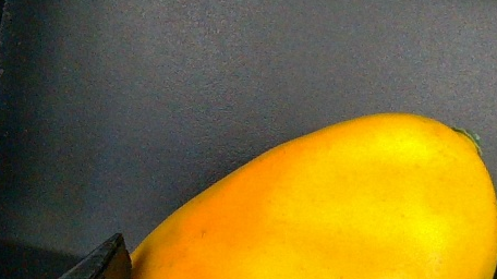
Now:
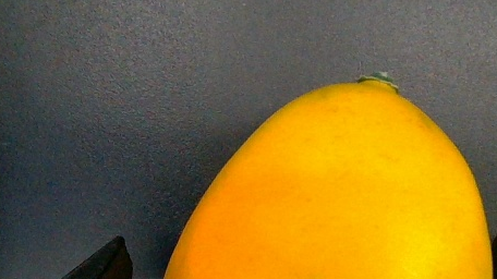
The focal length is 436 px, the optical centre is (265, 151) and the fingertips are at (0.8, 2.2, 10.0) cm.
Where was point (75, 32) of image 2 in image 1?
out of view
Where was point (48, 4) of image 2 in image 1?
out of view
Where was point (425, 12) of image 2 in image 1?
[478, 20]
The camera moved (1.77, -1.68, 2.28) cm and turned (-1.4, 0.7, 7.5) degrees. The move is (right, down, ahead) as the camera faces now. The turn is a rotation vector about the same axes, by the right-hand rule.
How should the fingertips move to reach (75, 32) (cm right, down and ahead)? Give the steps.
In image 1: out of view, so can't triangulate
Depth ≈ 11.7 cm
Right of the camera = (x − centre x) × depth / focal length = (75 − 265) × 11.7 / 436 = -5.1 cm
Down from the camera = (y − centre y) × depth / focal length = (32 − 151) × 11.7 / 436 = -3.2 cm
Offset = (right, down, depth) − fingertips = (-5.1, -3.2, 11.7) − (0.8, 2.2, 10.0) = (-5.9, -5.4, 1.7) cm
Between the fingers? no
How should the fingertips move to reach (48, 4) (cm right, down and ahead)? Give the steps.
In image 1: out of view, so can't triangulate
Depth ≈ 11.7 cm
Right of the camera = (x − centre x) × depth / focal length = (48 − 265) × 11.7 / 436 = -5.8 cm
Down from the camera = (y − centre y) × depth / focal length = (4 − 151) × 11.7 / 436 = -3.9 cm
Offset = (right, down, depth) − fingertips = (-5.8, -3.9, 11.7) − (0.8, 2.2, 10.0) = (-6.6, -6.1, 1.7) cm
Between the fingers? no
